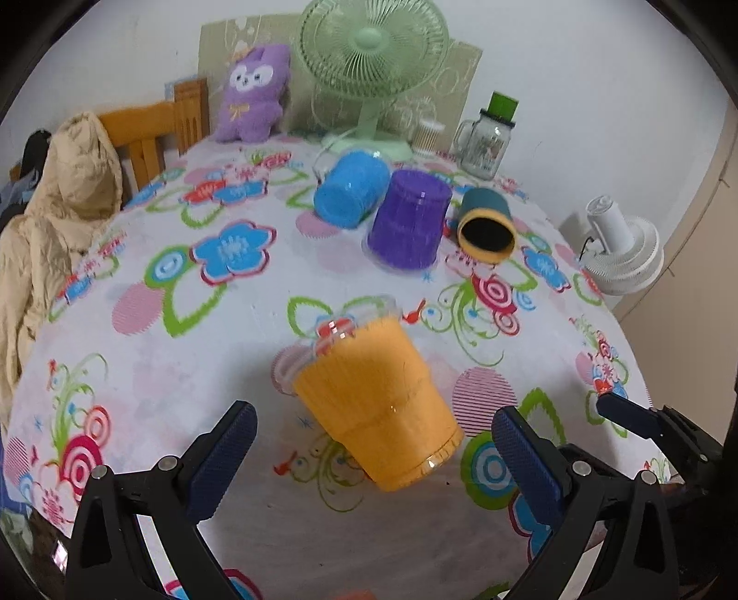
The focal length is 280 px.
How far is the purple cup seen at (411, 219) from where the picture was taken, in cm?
21.5

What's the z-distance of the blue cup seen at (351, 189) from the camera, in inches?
9.7

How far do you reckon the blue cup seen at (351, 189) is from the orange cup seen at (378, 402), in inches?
8.1

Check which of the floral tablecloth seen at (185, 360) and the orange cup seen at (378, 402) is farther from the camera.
floral tablecloth

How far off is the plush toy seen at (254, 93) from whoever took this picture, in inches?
13.9

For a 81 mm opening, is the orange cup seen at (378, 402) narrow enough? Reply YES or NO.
YES

